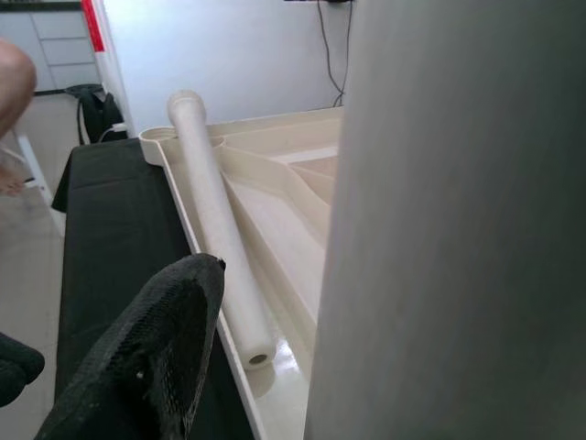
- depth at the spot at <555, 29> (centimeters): 5.3
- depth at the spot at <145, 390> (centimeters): 6.1
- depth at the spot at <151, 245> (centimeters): 31.2
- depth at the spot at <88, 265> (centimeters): 29.1
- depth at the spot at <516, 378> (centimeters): 5.2
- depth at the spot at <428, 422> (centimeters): 6.0
